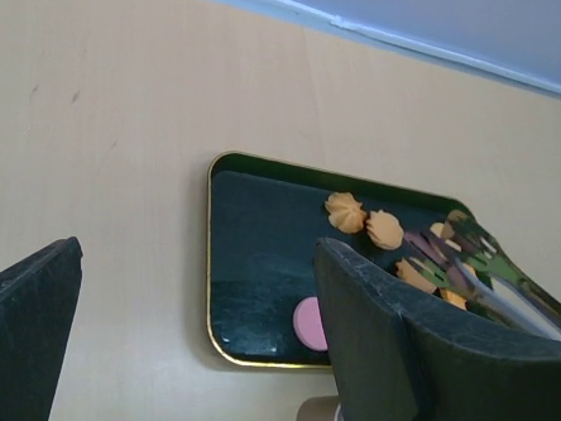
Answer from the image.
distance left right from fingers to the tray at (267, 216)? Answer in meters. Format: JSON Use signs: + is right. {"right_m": 0.053}
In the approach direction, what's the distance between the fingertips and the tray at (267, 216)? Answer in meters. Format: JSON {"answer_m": 0.184}
